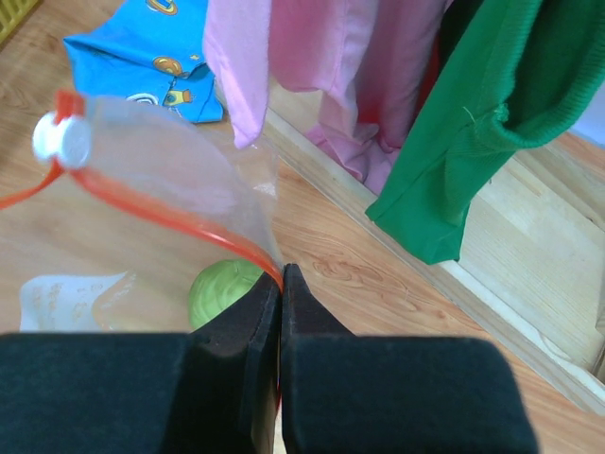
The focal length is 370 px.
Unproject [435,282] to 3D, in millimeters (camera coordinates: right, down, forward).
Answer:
(156, 66, 421)

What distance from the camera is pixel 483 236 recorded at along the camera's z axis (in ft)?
1.501

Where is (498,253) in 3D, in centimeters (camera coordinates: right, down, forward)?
(24.8, 3.5, 45.5)

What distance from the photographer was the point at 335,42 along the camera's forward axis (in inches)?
8.44

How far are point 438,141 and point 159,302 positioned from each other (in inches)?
11.96

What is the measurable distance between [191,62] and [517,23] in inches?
14.90

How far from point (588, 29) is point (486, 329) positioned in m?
0.382

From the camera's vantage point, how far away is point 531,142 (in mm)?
133

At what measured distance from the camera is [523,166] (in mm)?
496

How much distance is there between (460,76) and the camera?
171mm

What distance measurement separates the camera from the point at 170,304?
1.233 ft

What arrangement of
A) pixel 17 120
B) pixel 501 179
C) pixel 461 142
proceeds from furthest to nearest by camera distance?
pixel 501 179, pixel 17 120, pixel 461 142

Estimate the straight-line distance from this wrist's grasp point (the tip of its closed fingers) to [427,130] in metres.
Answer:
0.129

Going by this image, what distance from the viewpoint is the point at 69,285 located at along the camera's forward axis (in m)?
0.363

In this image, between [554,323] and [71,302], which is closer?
[71,302]

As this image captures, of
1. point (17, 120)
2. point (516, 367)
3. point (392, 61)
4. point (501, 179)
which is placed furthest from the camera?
point (501, 179)

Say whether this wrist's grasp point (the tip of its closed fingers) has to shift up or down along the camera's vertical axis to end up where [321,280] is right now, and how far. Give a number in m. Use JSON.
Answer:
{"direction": "down", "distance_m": 0.043}

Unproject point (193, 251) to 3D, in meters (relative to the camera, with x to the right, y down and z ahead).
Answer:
(-0.114, 0.028, 0.393)

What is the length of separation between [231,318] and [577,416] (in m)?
0.514

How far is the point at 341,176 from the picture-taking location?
1.285 ft

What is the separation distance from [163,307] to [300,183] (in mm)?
203

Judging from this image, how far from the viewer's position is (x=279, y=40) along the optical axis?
0.752 ft

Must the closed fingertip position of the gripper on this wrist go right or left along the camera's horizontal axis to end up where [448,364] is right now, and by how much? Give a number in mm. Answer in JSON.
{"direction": "right", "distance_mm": 19}

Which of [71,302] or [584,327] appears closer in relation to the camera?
[71,302]

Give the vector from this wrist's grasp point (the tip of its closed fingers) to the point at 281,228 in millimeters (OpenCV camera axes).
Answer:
(-15, -15, 270)

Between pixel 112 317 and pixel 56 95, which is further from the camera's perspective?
pixel 56 95

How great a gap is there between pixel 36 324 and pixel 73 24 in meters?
0.351
